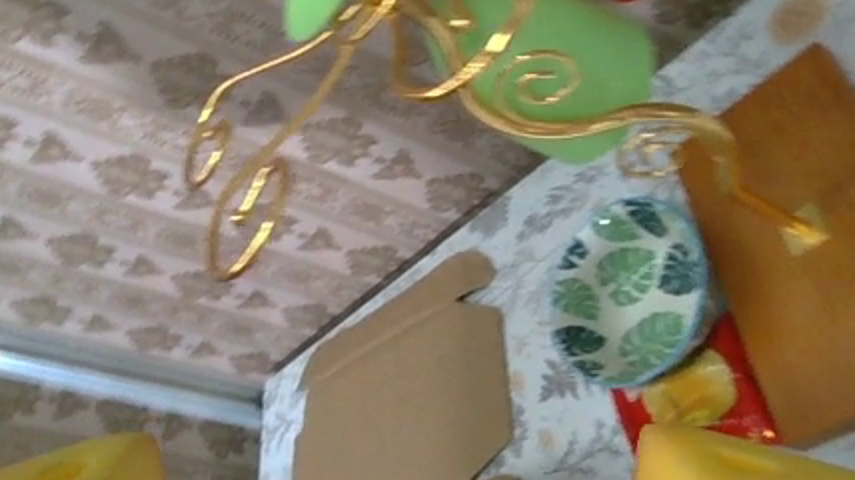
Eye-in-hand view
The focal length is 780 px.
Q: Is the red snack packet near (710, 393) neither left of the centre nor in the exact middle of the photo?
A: Yes
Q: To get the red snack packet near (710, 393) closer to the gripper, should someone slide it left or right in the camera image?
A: Left
